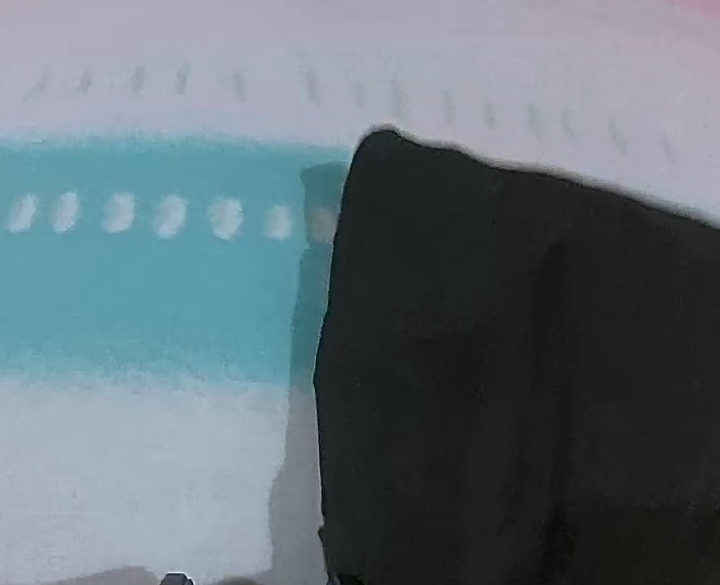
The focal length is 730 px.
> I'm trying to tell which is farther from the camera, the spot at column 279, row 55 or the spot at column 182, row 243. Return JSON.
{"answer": "spot at column 279, row 55"}
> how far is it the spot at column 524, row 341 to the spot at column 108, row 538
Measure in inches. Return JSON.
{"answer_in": 4.3}
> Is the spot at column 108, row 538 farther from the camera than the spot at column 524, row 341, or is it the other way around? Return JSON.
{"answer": "spot at column 524, row 341"}
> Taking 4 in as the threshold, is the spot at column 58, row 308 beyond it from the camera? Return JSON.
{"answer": true}
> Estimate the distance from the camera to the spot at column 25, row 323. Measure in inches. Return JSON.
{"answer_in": 7.4}
